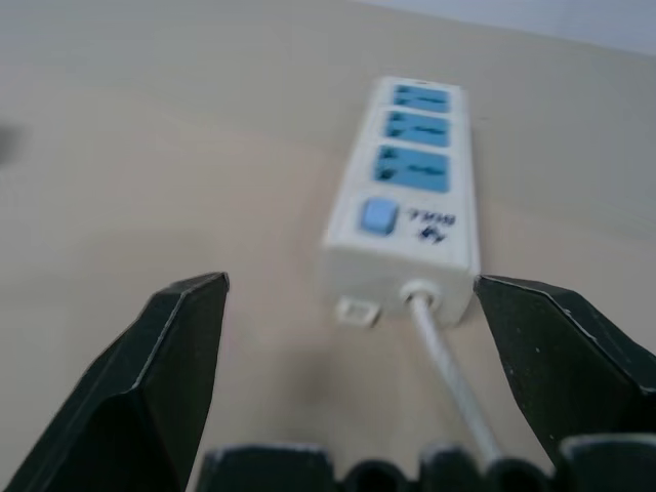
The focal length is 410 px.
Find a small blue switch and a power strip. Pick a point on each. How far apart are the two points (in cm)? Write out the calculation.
Small blue switch: pixel (379, 212), depth ≈ 15.4 cm
Power strip: pixel (402, 235), depth ≈ 15.2 cm
Offset in the image plane ≈ 1.2 cm
Depth offset = 15.4 − 15.2 = 0.2 cm
Total distance = √(offset in the image plane² + depth offset²) = √(1.2² + 0.2²) = 1.2 cm
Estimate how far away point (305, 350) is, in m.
0.148
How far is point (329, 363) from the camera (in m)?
0.145
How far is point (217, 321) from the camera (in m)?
0.091
